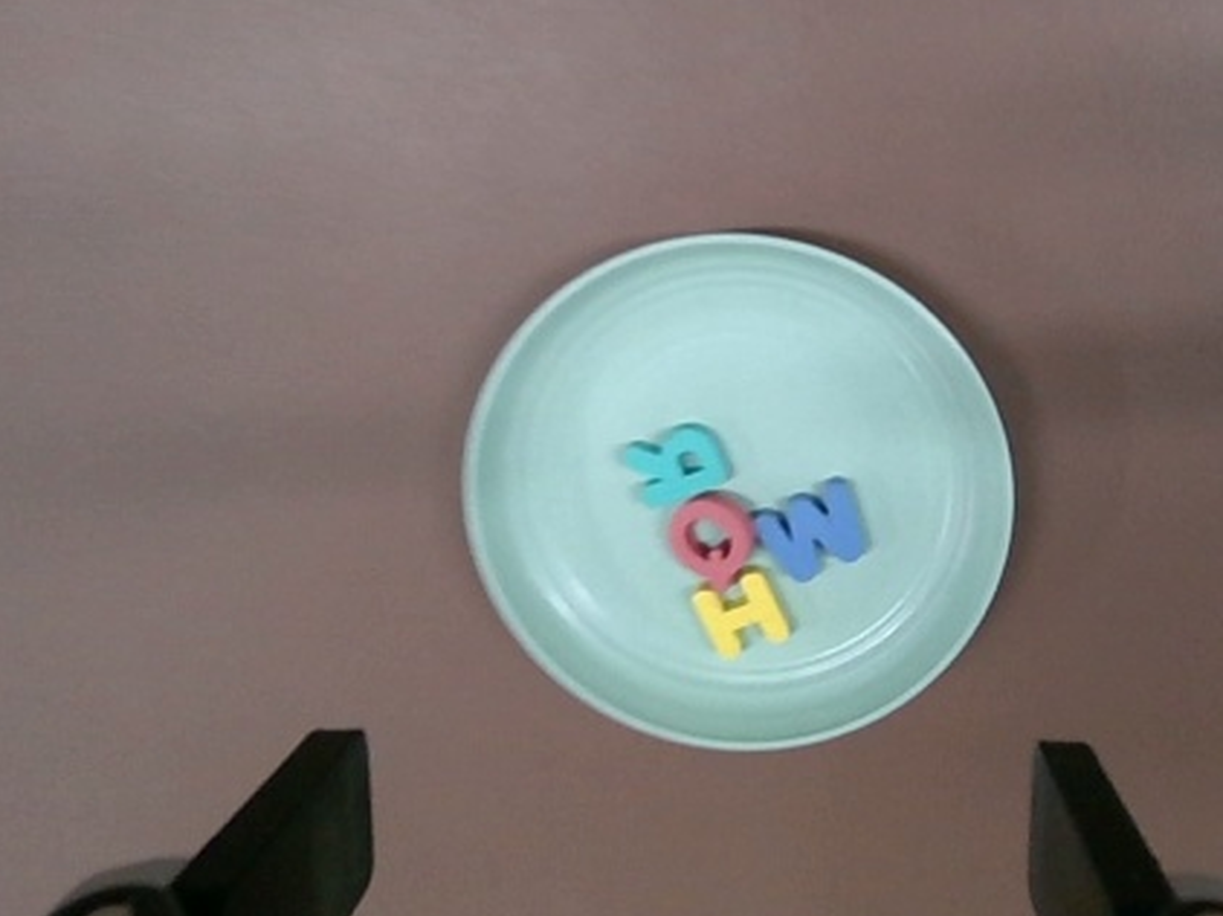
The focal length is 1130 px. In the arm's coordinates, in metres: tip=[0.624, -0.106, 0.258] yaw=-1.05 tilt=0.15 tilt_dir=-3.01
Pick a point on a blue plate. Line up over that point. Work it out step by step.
Blue plate: pixel (754, 337)
Going straight down, the gripper lands at: (785, 383)
Error right in the image ≈ -0.012 m
Error up in the image ≈ 0.018 m
Image right, in the arm's axes = (cos(yaw), sin(yaw)) = (cos(-1.05), sin(-1.05)) = (0.498, -0.867)
Image up, in the arm's axes = (-sin(yaw), cos(yaw)) = (0.867, 0.498)
Move = error right × image right + error up × image up = -0.012 × (0.498, -0.867) + 0.018 × (0.867, 0.498) = (0.010, 0.019) m
Goal = tip + move = (0.624, -0.106) + (0.010, 0.019) = (0.634, -0.087) m
Length of the move = √(0.010² + 0.019²) = 0.021 m
Already lined up (within 0.02 m)? 0.021 ≥ 0.02, so no
